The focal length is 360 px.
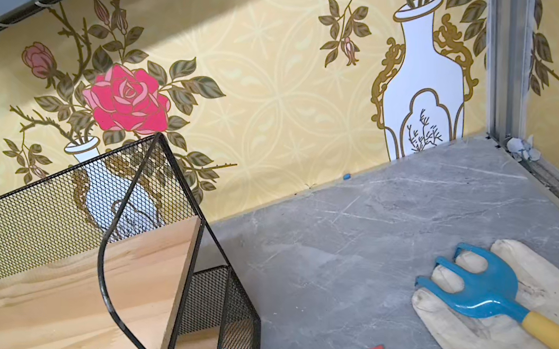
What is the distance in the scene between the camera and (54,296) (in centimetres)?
31.7

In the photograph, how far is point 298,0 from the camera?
1.721 ft

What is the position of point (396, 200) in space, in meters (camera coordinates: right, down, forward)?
(0.169, 0.038, 0.531)

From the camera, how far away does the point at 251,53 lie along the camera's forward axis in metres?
0.55

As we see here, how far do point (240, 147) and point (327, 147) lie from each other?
14.7 centimetres

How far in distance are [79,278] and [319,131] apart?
416 mm

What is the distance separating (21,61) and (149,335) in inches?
19.00

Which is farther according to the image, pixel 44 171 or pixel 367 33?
pixel 44 171

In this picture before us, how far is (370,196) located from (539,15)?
0.986ft

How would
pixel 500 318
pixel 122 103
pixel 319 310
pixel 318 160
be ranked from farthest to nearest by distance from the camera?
1. pixel 318 160
2. pixel 122 103
3. pixel 319 310
4. pixel 500 318

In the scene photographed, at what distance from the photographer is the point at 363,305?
1.318ft

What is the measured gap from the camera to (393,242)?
18.34 inches

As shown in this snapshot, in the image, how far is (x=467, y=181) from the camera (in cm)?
51.6

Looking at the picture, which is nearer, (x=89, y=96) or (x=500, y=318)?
(x=500, y=318)

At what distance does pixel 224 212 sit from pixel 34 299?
0.37 metres

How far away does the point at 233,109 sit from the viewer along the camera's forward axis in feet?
1.92

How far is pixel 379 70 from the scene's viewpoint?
1.884 ft

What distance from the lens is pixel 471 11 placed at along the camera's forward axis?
1.814ft

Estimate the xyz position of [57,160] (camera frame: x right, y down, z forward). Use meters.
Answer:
(-0.380, -0.021, 0.599)

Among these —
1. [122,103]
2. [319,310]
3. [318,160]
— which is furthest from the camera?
[318,160]

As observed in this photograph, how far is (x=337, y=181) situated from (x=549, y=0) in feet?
1.12

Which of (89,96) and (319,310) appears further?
(89,96)

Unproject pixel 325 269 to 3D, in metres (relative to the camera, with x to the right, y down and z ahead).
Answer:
(0.060, 0.119, 0.463)
